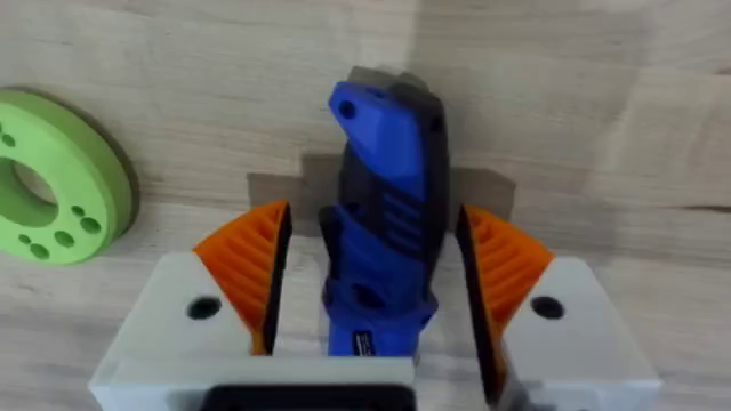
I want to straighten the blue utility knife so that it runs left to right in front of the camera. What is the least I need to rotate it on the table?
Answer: 89 deg
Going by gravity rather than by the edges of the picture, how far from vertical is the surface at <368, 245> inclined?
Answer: 71 deg
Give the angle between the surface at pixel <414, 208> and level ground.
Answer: 12 deg
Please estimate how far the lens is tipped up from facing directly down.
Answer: 29 deg
